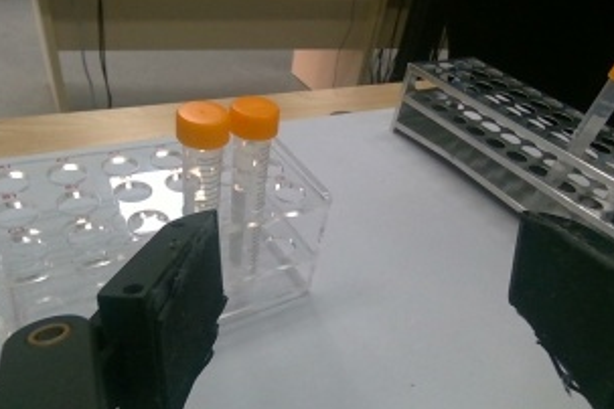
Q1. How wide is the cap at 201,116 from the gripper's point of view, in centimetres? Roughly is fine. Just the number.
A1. 2

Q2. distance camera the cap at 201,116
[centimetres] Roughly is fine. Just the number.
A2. 17

